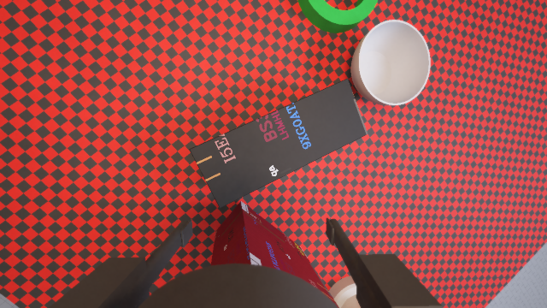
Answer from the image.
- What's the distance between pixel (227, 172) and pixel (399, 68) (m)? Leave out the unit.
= 0.287
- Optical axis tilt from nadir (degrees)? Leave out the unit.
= 12
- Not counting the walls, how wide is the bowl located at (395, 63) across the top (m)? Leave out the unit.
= 0.099
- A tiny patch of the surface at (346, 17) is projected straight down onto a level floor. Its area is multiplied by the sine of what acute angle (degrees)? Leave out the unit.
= 90
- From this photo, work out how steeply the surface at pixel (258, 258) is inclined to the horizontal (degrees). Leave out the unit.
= 90
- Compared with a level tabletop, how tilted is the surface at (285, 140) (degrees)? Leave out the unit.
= 0
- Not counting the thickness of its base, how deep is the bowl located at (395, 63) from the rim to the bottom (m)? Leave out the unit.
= 0.043
